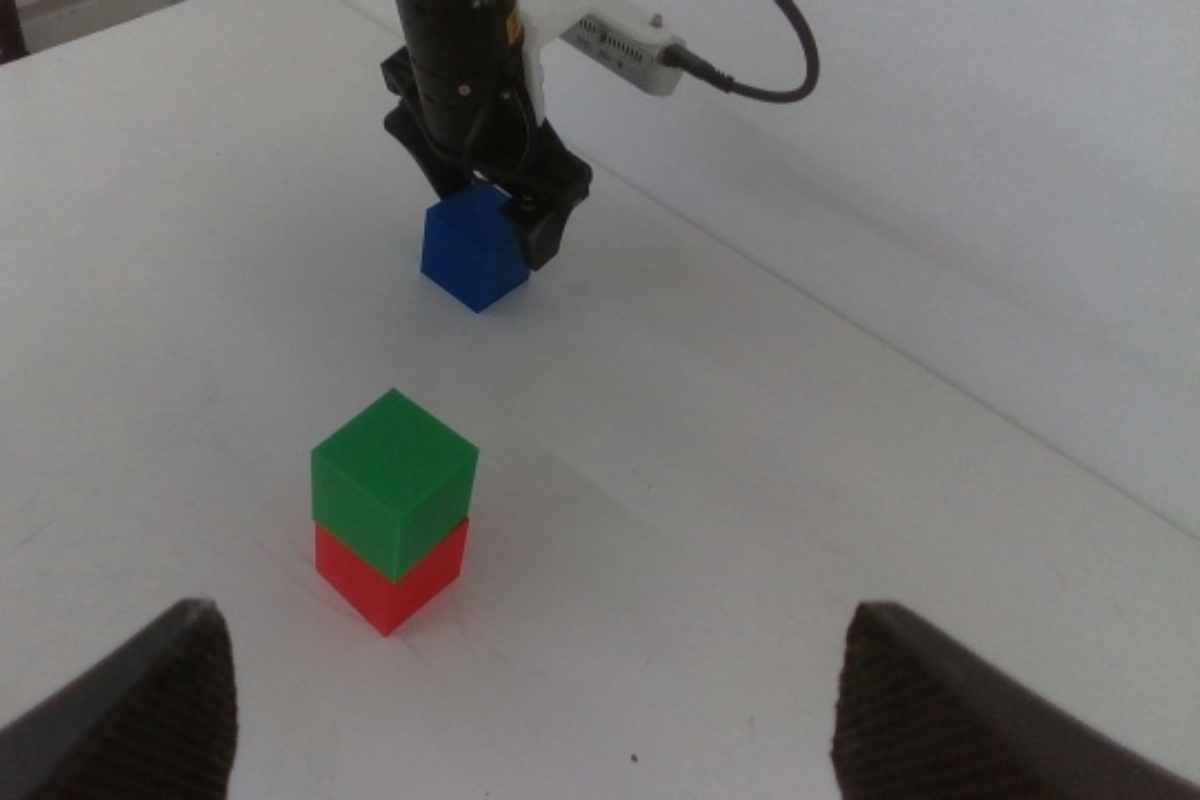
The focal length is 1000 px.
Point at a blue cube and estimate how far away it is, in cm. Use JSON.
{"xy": [472, 258], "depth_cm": 59.2}
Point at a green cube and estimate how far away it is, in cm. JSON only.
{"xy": [392, 465], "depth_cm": 41.4}
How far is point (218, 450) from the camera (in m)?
0.528
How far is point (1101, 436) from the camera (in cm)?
59.9
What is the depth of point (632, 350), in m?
0.613
